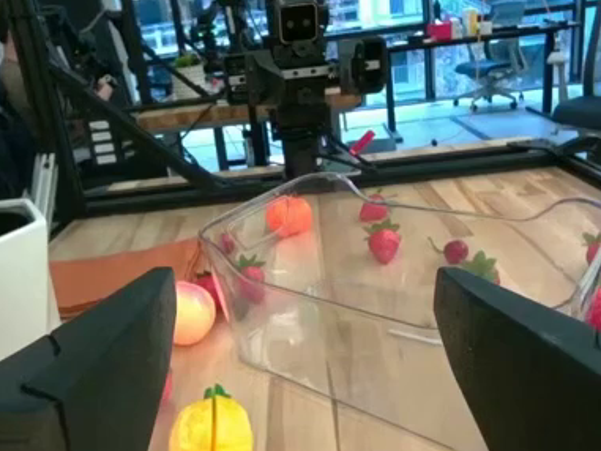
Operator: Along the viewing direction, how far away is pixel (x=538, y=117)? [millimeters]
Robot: 3454
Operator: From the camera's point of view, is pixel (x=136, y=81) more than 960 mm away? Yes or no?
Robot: Yes.
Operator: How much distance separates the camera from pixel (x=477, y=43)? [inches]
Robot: 140.9
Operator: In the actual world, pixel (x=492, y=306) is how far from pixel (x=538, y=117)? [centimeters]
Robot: 377.0
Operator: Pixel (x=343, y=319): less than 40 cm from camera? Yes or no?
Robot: Yes.
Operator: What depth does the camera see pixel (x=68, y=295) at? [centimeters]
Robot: 52.1
